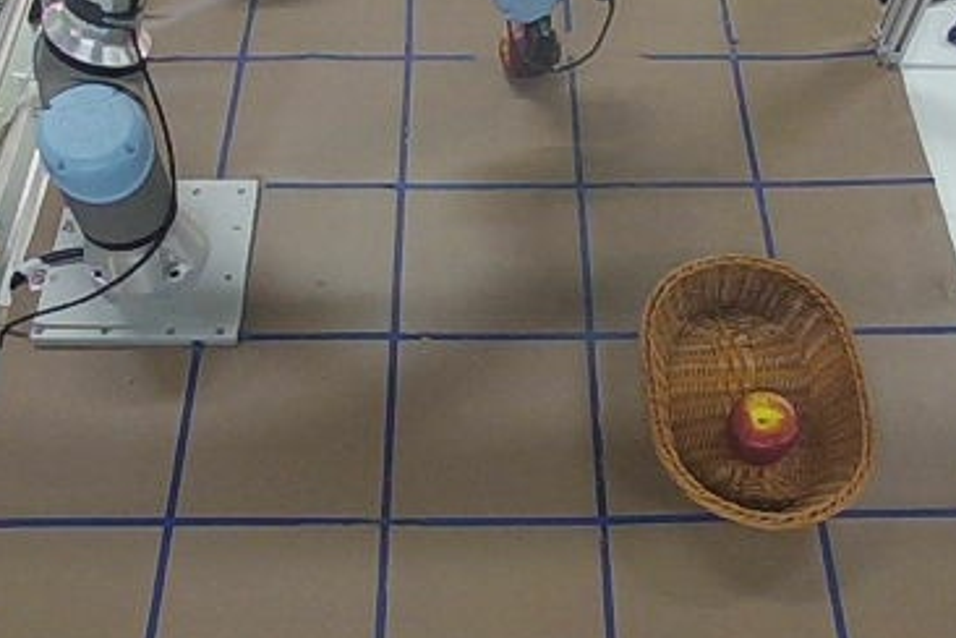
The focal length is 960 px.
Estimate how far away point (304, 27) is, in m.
1.454
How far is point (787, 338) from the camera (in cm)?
115.4
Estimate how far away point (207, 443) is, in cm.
111.4
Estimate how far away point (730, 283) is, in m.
1.173
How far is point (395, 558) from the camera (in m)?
1.042
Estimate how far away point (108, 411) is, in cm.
113.1
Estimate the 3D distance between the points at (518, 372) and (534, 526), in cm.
19.6
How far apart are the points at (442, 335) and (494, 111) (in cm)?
38.1
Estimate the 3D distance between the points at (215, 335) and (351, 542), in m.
0.322
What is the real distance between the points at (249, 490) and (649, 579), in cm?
45.2
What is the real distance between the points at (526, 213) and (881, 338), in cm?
47.0
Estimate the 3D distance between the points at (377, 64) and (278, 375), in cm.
53.3
